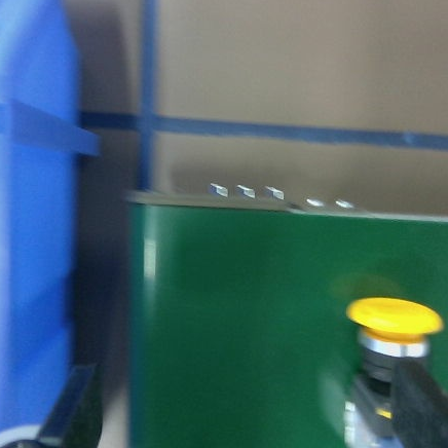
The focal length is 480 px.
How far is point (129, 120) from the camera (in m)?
0.299
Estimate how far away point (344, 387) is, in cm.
23.2
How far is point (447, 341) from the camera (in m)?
0.235
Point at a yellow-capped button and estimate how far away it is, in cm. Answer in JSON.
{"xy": [390, 320], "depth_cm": 22.5}
